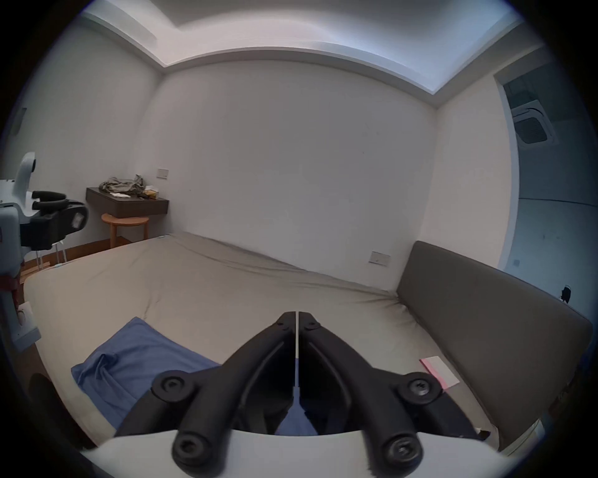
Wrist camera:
> I want to know how far the point at x=209, y=254 is from the camera. I need it in m.
1.15
> Which lies at the greater depth: the point at x=256, y=349 or the point at x=366, y=297?
point at x=366, y=297
> What's the z-distance of the point at x=163, y=207 from the camera? I need it in m.
1.36
